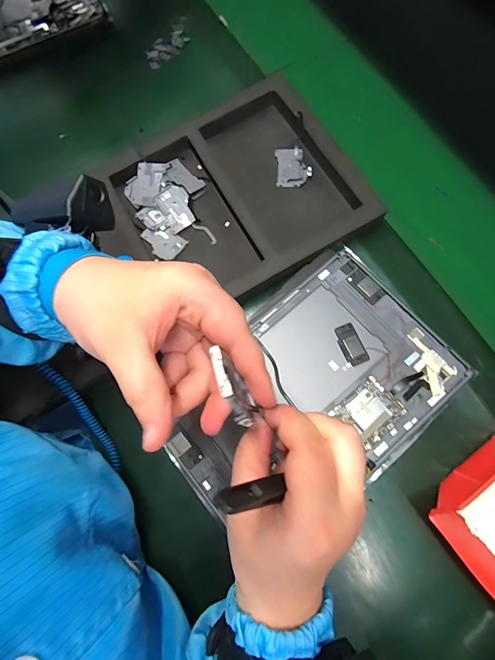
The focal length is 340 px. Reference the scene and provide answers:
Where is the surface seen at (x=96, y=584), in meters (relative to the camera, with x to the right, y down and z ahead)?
(-0.094, 0.158, 0.214)

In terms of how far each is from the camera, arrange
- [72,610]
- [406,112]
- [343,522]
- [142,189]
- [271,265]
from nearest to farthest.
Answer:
[343,522] < [72,610] < [271,265] < [142,189] < [406,112]

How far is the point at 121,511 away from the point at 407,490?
254 mm

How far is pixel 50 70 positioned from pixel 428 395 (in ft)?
2.109

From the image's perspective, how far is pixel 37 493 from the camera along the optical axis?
0.683 feet

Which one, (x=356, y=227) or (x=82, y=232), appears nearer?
(x=82, y=232)

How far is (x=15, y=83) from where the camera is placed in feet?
1.583

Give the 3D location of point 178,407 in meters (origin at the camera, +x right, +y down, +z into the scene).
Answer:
(-0.037, 0.042, 0.186)

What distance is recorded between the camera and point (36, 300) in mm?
181

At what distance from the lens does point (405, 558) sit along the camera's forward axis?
0.985 feet

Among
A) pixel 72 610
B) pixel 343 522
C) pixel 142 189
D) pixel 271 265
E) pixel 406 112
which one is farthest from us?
pixel 406 112

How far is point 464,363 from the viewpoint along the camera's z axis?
0.310 metres

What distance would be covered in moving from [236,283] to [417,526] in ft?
0.911

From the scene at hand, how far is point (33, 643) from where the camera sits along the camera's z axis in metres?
0.176

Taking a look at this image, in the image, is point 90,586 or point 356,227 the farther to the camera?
point 356,227

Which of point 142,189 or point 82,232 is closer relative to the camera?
point 82,232

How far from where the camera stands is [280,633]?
176 mm

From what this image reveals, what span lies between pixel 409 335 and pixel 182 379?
233 mm

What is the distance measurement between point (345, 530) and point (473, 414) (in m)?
0.240

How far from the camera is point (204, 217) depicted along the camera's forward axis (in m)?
0.387

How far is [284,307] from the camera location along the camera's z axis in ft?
1.117

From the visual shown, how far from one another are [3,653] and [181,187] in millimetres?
392

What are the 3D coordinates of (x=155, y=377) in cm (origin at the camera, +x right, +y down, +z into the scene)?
(-4.3, 2.2, 16.1)
